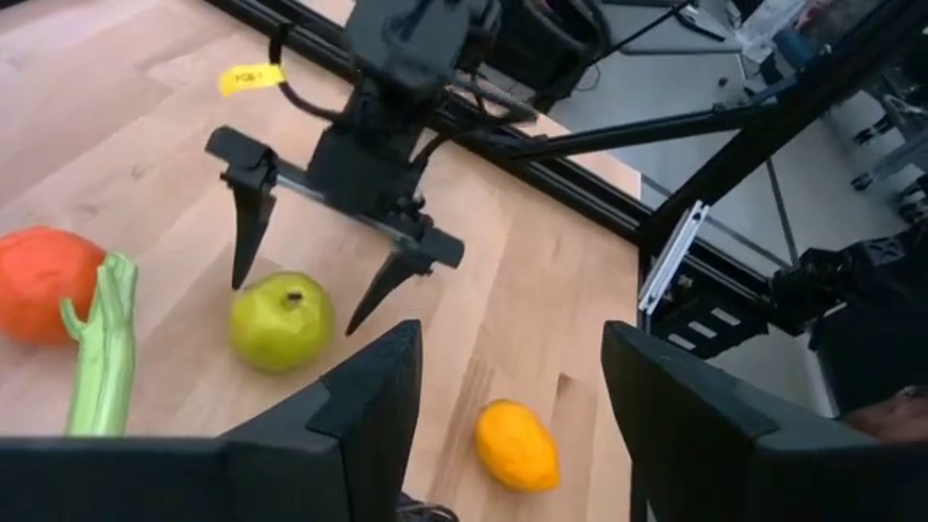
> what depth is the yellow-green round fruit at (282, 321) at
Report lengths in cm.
It's about 31.9 centimeters away.
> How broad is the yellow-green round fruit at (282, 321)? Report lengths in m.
Best guess: 0.072 meters.
